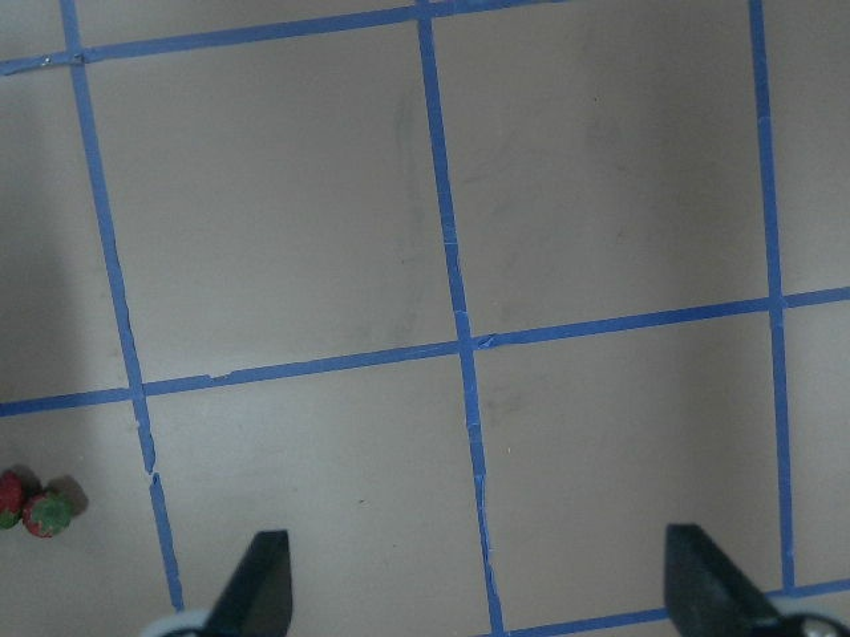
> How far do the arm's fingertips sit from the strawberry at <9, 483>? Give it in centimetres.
42.7 centimetres
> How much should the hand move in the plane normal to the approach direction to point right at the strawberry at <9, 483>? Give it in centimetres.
31.7 centimetres left, 9.0 centimetres down
